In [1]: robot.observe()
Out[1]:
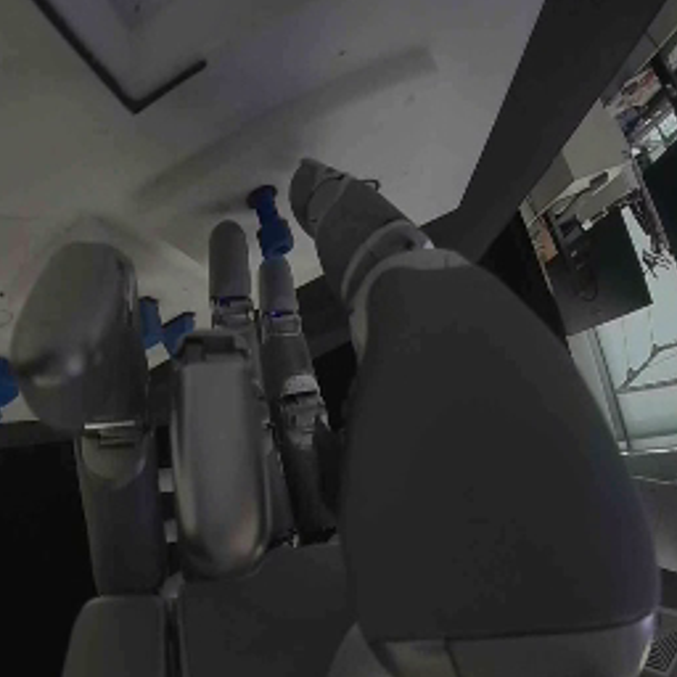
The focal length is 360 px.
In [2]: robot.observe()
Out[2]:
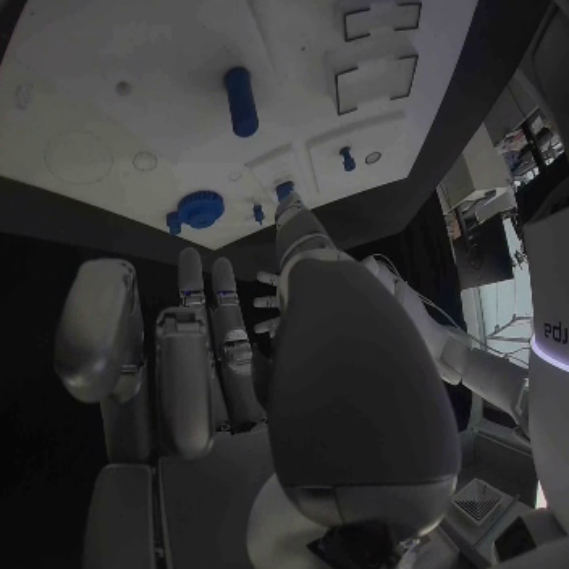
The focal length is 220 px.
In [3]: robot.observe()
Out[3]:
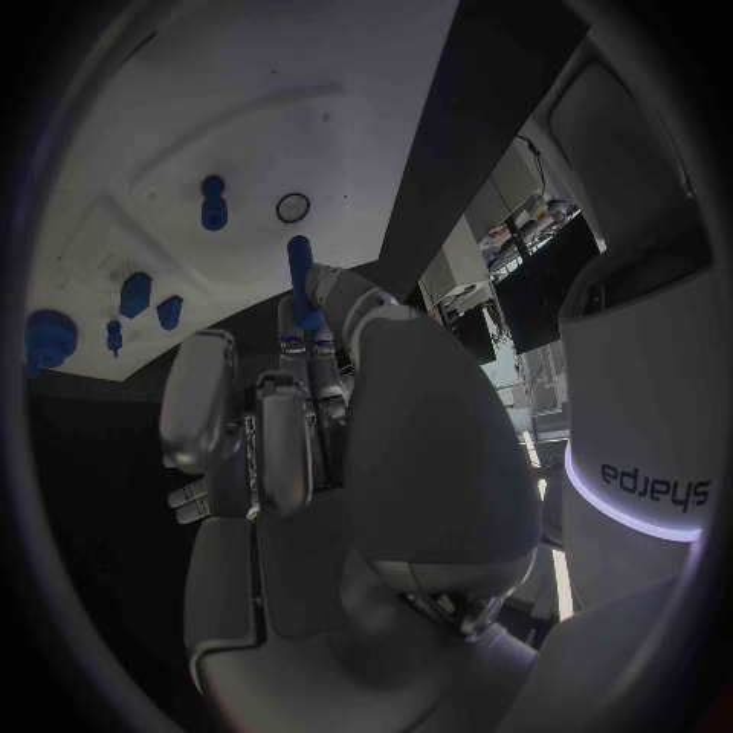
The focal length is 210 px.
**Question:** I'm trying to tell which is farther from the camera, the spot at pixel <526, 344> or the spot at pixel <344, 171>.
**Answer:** the spot at pixel <526, 344>

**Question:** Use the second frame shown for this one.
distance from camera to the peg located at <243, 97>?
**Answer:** approx. 11.1 centimeters

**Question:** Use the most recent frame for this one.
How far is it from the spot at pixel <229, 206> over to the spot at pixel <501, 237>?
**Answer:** approx. 123.8 centimeters

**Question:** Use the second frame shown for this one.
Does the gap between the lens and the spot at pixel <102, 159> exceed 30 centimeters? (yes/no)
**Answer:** no

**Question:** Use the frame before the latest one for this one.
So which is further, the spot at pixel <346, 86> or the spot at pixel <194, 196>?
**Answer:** the spot at pixel <194, 196>

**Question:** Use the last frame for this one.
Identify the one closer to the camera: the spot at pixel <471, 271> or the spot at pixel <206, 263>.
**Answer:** the spot at pixel <206, 263>

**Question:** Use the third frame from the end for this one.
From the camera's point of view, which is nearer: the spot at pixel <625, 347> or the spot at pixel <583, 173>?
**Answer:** the spot at pixel <583, 173>

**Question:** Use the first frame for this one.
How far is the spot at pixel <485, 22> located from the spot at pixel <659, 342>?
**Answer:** approx. 408.4 centimeters

